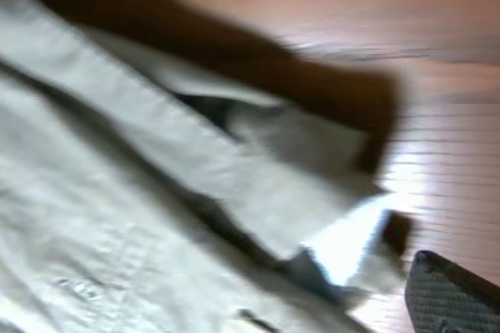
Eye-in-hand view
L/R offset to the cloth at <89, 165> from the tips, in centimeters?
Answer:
4.3 cm left
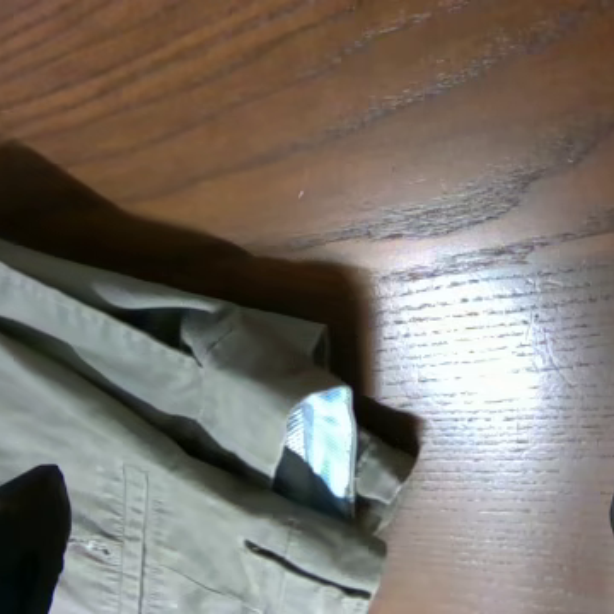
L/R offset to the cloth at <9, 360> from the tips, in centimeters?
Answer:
12.6 cm left
